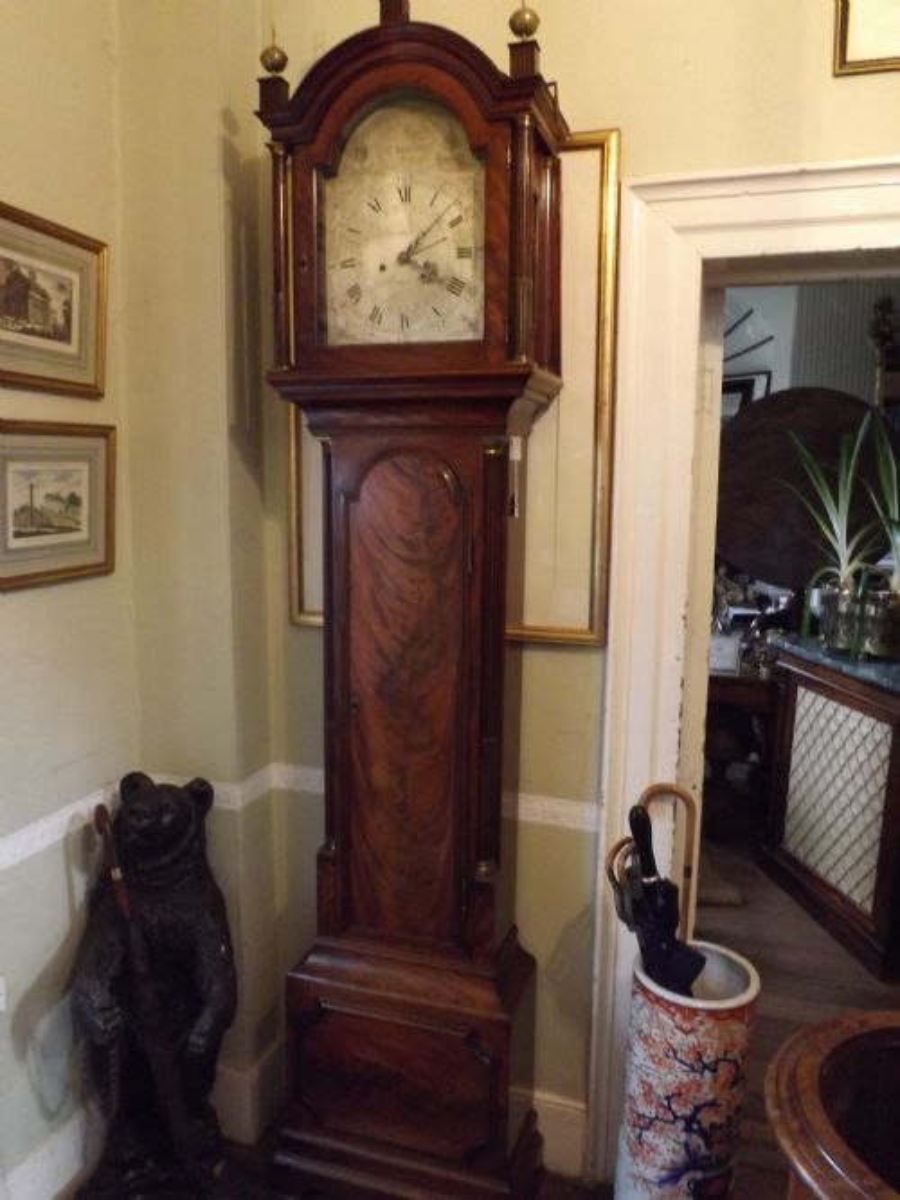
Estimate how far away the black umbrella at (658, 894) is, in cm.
144.8
